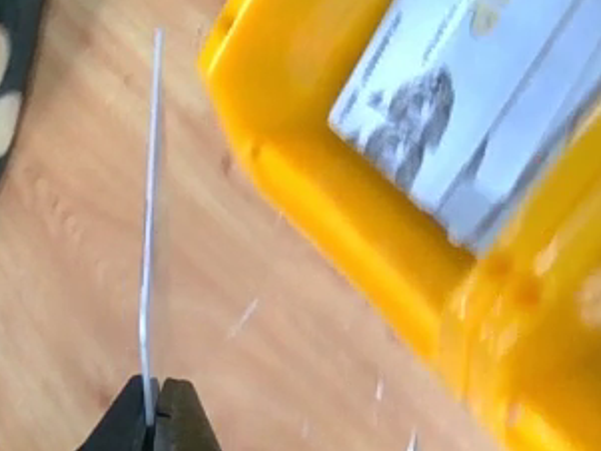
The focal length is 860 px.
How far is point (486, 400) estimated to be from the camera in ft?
0.78

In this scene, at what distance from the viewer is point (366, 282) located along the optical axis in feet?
0.91

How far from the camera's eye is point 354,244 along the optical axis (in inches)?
10.86

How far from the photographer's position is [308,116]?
30.5 centimetres

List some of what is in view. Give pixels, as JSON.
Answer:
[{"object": "single silver-grey card", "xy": [152, 192]}]

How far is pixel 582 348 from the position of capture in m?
0.25

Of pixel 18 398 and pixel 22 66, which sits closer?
pixel 22 66

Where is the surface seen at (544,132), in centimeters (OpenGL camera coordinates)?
(6.8, 2.6, -25.8)

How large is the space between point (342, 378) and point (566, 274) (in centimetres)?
14.6

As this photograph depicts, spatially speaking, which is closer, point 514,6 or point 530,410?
point 530,410

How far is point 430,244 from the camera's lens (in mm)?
277

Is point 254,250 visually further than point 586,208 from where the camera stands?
Yes

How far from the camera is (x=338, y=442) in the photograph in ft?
1.09

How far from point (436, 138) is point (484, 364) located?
86 mm

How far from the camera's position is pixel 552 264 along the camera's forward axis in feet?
0.66

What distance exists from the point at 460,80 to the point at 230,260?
135 millimetres

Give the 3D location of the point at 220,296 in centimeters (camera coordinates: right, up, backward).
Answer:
(-3.5, -3.1, -36.9)

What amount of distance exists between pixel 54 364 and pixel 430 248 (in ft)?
0.82
